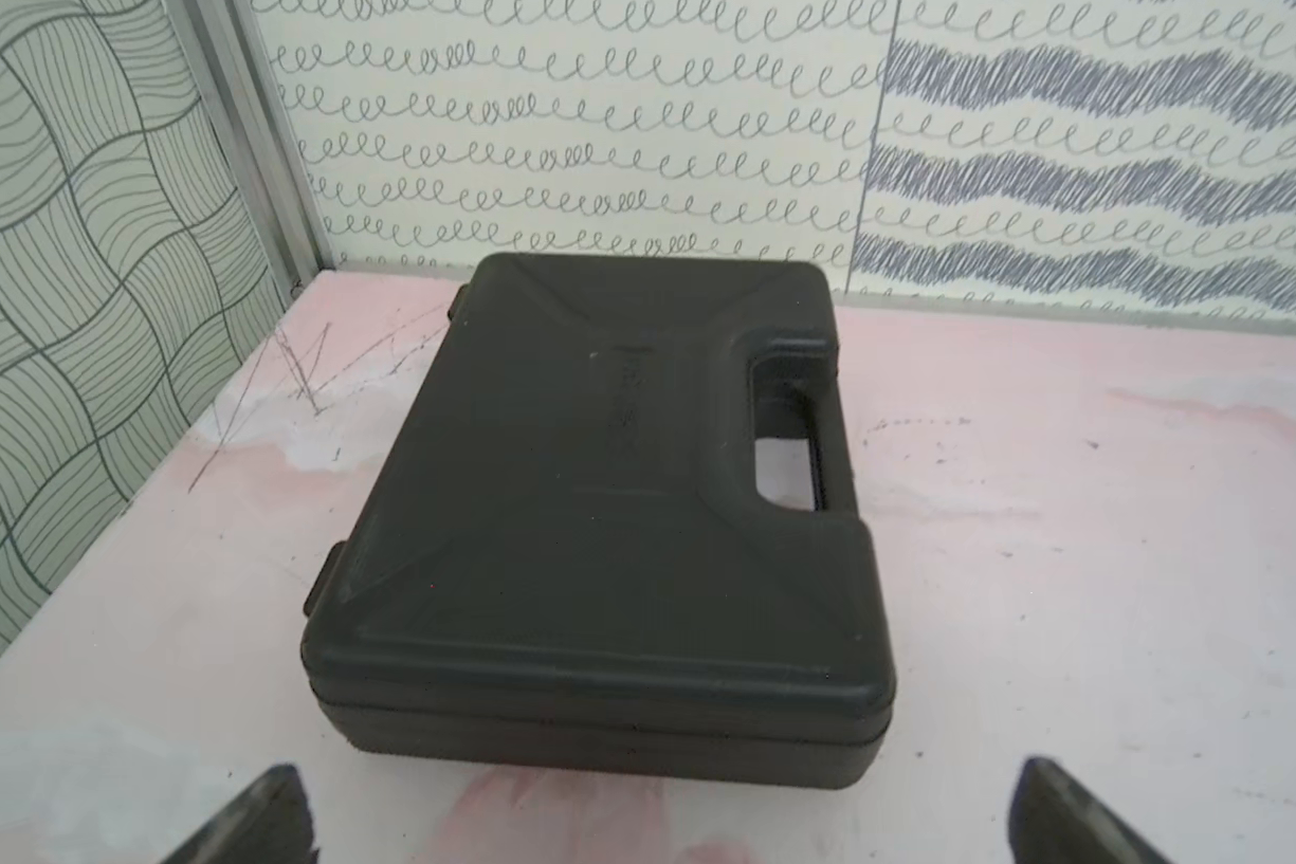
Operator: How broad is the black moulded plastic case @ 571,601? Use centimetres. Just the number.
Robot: 17.6
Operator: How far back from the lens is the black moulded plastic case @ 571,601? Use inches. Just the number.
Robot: 8.9
